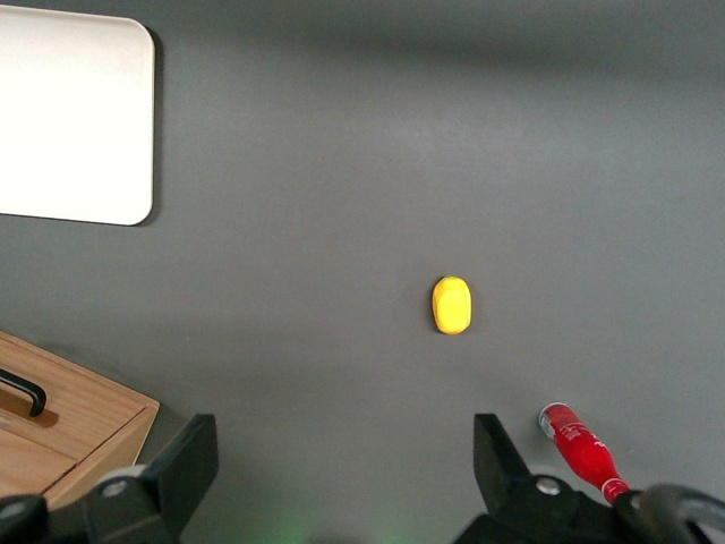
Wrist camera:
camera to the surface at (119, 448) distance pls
About 0.544 m.
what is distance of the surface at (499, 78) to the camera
About 0.575 m.
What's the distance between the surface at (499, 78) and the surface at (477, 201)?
About 0.162 m.
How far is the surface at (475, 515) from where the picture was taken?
About 0.678 m.
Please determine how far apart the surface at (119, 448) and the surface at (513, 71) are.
About 0.702 m.
